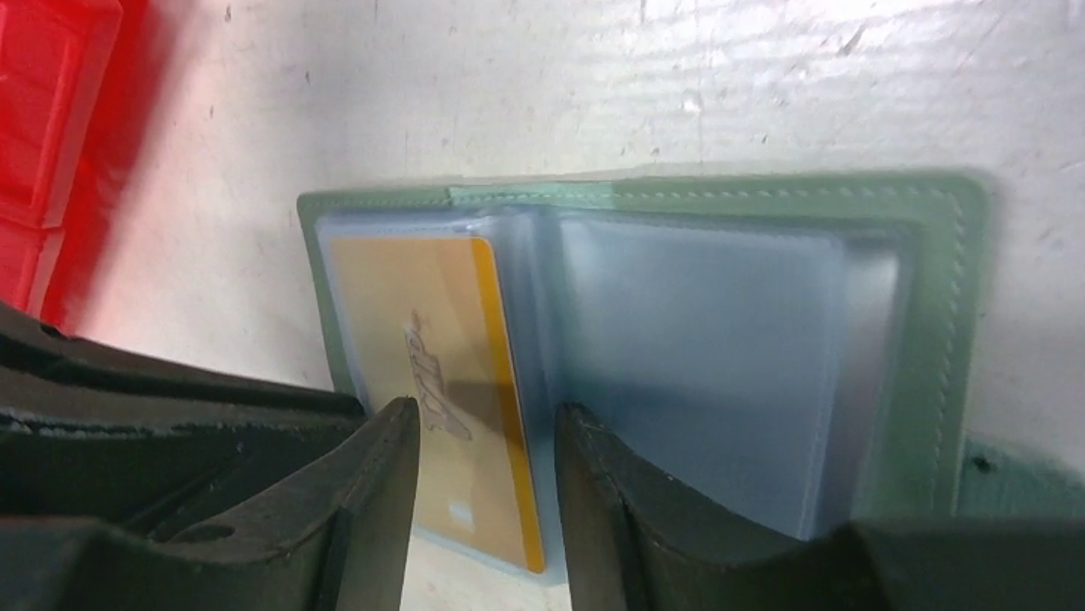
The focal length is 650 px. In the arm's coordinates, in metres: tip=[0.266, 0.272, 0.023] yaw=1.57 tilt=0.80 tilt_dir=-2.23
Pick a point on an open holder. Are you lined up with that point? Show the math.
Open holder: pixel (938, 337)
Spot straight below the gripper: (490, 410)
Error right in the image ~ 0.079 m
Error up in the image ~ 0.036 m
Image right, in the arm's axes = (cos(yaw), sin(yaw)) = (cos(1.57), sin(1.57)) = (0.001, 1.000)
Image up, in the arm's axes = (-sin(yaw), cos(yaw)) = (-1.000, 0.001)
Move = error right * image right + error up * image up = 0.079 * (0.001, 1.000) + 0.036 * (-1.000, 0.001) = (-0.036, 0.079) m
New position = tip + move = (0.266, 0.272) + (-0.036, 0.079) = (0.230, 0.351) m
Length of the move = sqrt((-0.036)**2 + 0.079**2) = 0.087 m
Lined up (within 0.02 m)? 0.087 >= 0.02, so no
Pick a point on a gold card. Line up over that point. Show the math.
Gold card: pixel (446, 352)
Spot straight below the gripper: (490, 410)
Error right in the image ~ -0.014 m
Error up in the image ~ 0.011 m
Image right, in the arm's axes = (cos(yaw), sin(yaw)) = (cos(1.57), sin(1.57)) = (0.001, 1.000)
Image up, in the arm's axes = (-sin(yaw), cos(yaw)) = (-1.000, 0.001)
Move = error right * image right + error up * image up = -0.014 * (0.001, 1.000) + 0.011 * (-1.000, 0.001) = (-0.011, -0.014) m
New position = tip + move = (0.266, 0.272) + (-0.011, -0.014) = (0.255, 0.258) m
Length of the move = sqrt((-0.011)**2 + (-0.014)**2) = 0.018 m
Lined up already (within 0.02 m)? 0.018 < 0.02, so yes
